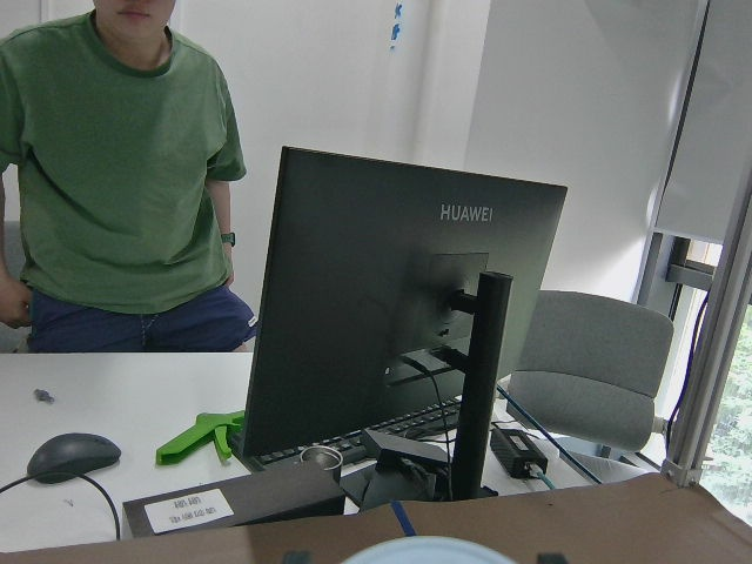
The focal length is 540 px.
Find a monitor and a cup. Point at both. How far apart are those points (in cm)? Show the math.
Monitor: at (377, 241), depth ≈ 57.5 cm
Cup: at (327, 457), depth ≈ 73.9 cm
Offset across the image ≈ 29.1 cm
Depth offset = 73.9 − 57.5 = 16.4 cm
Straight-line distance = √(offset across the image² + depth offset²) = √(29.1² + 16.4²) = 33.4 cm
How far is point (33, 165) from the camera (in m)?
0.974
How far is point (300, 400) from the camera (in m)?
0.576
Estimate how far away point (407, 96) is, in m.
2.065
